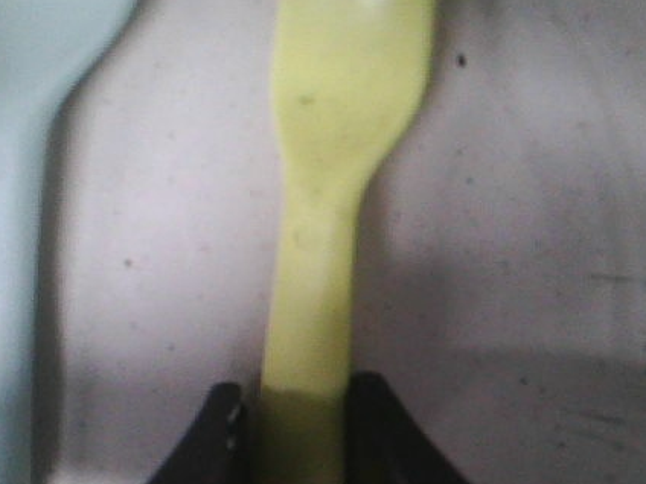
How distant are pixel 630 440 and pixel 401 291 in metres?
0.043

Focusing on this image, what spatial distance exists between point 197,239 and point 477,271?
4.5 cm

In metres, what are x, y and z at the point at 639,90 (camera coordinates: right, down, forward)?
(0.048, -0.023, 0.117)

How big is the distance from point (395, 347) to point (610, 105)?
0.050 metres

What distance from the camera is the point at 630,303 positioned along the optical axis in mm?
122

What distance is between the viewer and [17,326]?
0.114 metres

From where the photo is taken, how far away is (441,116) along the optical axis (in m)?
0.117

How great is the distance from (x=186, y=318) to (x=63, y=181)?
0.029m

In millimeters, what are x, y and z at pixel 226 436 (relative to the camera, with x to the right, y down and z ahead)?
(-13, 26, 100)

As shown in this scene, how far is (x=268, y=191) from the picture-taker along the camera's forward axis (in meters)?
0.117

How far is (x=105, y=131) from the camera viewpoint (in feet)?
0.372

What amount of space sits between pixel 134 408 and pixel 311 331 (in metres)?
0.036

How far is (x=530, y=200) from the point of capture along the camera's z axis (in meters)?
0.120

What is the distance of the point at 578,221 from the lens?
0.121 meters

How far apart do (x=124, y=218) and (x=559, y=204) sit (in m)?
0.069

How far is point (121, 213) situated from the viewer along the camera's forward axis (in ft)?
0.380

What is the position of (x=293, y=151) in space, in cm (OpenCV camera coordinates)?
(-0.4, -1.3, 10.8)

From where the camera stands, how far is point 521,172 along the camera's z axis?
0.119m
